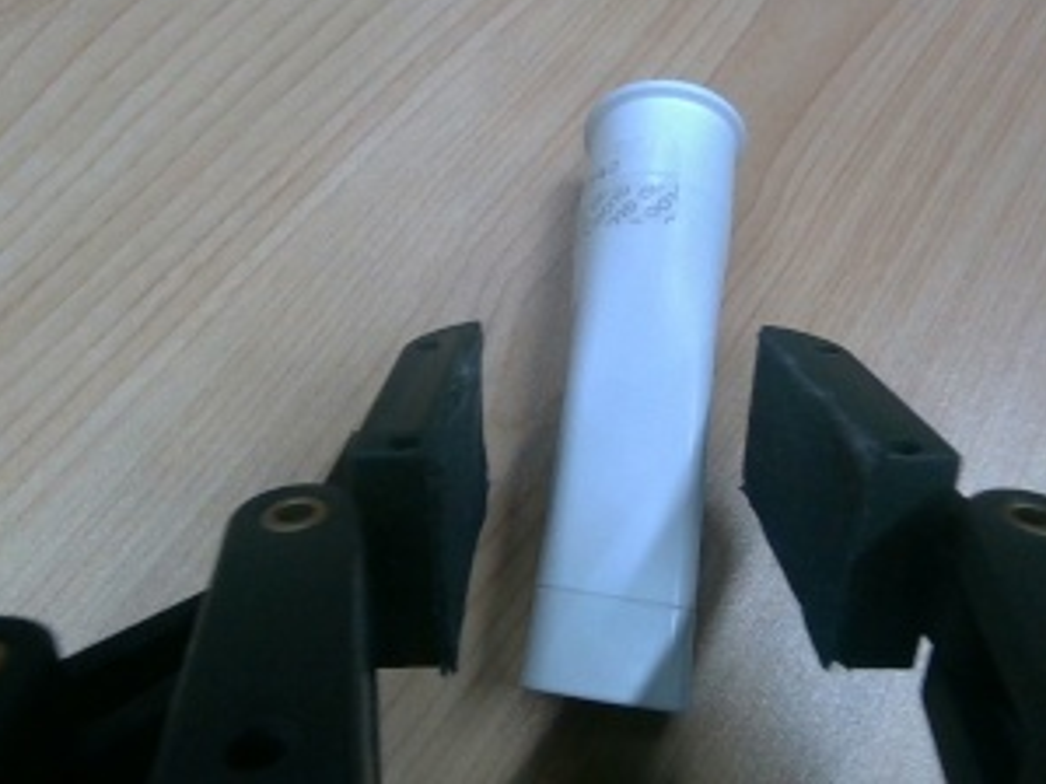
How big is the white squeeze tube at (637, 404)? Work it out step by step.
Actual size ≈ 8.7 cm
Opposite edges: (605, 699), (674, 80)
Apparent size = √((674 − 605)² + (699 − 80)²) = 623 px
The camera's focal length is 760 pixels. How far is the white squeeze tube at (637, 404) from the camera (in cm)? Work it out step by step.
Distance from the camera = focal length × actual size / apparent size = 760 × 8.7 / 623 = 10.6 cm
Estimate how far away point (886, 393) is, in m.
0.080
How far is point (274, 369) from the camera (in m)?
0.122
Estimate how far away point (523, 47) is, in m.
0.153
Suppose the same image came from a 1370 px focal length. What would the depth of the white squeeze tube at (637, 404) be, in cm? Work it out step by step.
Distance from the camera = focal length × actual size / apparent size = 1370 × 8.7 / 623 = 19.1 cm
